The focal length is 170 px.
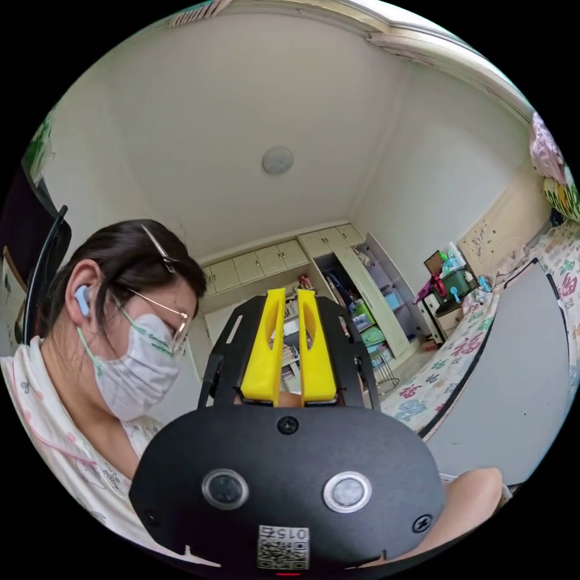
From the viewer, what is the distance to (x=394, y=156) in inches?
132.94

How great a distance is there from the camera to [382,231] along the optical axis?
496.1 centimetres

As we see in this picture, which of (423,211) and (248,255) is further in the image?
(248,255)

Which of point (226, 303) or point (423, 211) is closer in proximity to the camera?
point (423, 211)

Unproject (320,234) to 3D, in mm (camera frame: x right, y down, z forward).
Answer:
(1089, -2120, 5746)

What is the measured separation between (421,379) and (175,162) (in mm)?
5096

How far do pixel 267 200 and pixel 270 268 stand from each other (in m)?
1.99

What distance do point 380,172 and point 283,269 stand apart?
440.3 cm

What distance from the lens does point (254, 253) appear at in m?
5.37

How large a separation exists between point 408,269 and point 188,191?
624.0 centimetres

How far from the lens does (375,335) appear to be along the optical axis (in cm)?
452.2

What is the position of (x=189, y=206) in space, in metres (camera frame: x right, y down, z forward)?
(-2.370, -2.096, 3.371)

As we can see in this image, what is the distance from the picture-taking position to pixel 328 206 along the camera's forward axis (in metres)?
5.19

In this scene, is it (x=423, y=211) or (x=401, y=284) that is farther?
(x=401, y=284)

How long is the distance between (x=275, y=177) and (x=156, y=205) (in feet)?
9.51

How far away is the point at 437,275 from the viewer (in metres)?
3.17

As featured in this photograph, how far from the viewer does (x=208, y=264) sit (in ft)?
16.62

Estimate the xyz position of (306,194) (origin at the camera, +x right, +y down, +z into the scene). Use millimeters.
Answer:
(477, -2876, 4438)

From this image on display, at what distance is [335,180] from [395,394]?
5248 mm

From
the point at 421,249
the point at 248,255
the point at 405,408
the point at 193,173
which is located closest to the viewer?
the point at 405,408

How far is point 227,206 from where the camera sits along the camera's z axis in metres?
3.85

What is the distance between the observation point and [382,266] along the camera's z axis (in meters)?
5.40

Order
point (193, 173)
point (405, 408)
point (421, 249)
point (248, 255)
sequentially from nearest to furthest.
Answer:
point (405, 408) < point (193, 173) < point (421, 249) < point (248, 255)
